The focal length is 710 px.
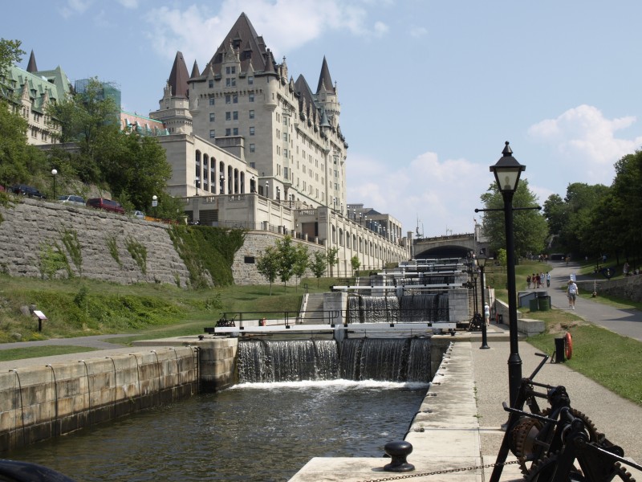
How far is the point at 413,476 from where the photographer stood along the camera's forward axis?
7805 mm

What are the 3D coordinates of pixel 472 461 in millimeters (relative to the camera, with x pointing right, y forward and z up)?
(1896, 8906, -2762)

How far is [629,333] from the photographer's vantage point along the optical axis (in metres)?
27.5

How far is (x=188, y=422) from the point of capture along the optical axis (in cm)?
1952

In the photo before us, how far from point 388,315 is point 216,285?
71.8 feet

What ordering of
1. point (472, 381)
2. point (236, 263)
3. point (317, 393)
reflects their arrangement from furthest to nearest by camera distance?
point (236, 263) → point (317, 393) → point (472, 381)

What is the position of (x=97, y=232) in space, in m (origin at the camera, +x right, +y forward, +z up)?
(-15.68, 49.84, 0.59)

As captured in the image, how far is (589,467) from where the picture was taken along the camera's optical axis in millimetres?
5711

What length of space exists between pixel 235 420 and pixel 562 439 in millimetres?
14797

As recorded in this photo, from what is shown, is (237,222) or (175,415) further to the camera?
(237,222)

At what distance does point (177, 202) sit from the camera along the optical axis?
244 ft

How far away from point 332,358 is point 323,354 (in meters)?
0.43

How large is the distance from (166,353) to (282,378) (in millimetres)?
6243

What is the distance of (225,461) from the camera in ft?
48.0

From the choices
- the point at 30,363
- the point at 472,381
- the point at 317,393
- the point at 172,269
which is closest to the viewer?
the point at 472,381

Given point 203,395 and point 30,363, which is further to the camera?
point 203,395

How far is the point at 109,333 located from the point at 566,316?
22526 millimetres

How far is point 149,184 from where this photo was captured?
7150cm

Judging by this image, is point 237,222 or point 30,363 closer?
point 30,363

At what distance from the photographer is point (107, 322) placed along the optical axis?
3659 centimetres

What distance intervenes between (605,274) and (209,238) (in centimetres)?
3899

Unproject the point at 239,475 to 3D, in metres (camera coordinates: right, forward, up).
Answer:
(-1.53, 13.37, -4.42)

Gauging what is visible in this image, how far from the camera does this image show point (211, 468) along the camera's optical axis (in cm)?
1405
